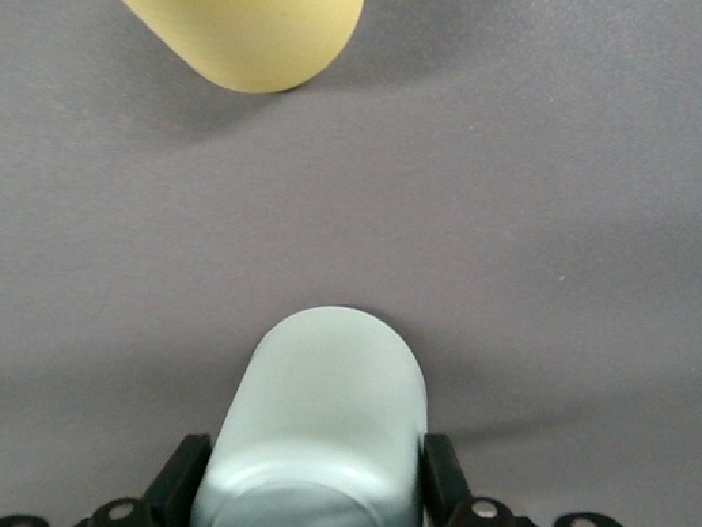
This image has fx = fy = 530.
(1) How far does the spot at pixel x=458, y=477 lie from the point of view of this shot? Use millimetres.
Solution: 128 millimetres, roughly.
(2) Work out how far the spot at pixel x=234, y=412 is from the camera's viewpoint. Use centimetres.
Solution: It's roughly 14.7 centimetres from the lens.
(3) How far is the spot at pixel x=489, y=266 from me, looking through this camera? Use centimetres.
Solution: About 19.8 centimetres.
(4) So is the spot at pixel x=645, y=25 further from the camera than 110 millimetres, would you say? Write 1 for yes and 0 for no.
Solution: 1
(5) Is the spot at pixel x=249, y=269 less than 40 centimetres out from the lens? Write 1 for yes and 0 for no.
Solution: 1
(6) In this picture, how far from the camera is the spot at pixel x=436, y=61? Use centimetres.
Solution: Looks like 18.8 centimetres.
